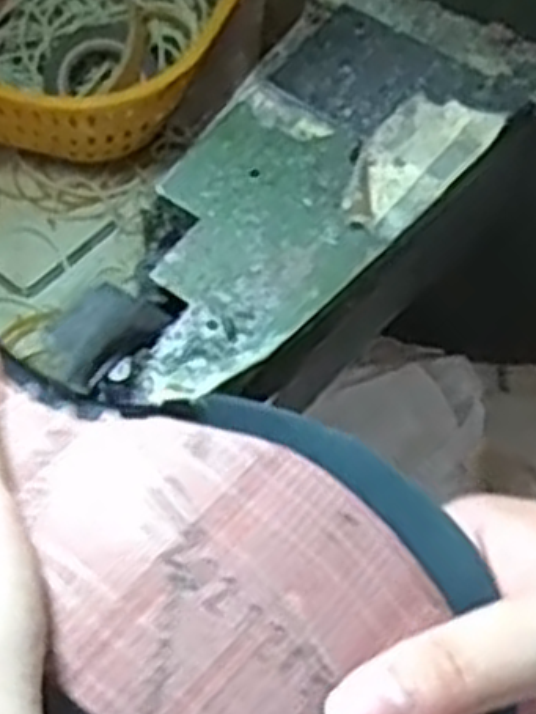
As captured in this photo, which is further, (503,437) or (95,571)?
(503,437)

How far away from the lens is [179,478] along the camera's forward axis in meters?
0.283

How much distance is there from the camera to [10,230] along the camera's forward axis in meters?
0.546

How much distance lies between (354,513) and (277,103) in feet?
0.440

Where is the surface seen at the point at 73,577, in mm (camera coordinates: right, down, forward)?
(-45, 51, 271)

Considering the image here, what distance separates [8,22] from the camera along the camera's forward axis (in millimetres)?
538

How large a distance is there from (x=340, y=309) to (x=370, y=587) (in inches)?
3.22

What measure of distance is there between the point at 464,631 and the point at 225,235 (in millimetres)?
126

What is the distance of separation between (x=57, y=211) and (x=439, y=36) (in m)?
0.238

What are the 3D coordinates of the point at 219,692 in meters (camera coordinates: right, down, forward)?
(-0.011, 0.076, 0.270)

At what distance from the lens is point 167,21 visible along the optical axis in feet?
1.779

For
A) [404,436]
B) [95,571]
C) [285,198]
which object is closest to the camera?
[95,571]

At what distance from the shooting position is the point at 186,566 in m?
0.274

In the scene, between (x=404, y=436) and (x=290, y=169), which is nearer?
(x=290, y=169)

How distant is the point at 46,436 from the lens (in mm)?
289

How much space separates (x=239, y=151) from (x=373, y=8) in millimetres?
75

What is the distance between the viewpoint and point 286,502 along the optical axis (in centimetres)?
28.7

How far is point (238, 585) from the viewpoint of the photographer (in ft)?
0.906

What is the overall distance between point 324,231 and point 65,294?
8.83 inches

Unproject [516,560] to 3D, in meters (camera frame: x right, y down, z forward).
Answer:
(0.062, 0.051, 0.300)

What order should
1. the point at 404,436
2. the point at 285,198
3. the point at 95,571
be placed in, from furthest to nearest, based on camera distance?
the point at 404,436
the point at 285,198
the point at 95,571

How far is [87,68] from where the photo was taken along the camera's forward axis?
541mm

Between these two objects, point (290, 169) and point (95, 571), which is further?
point (290, 169)
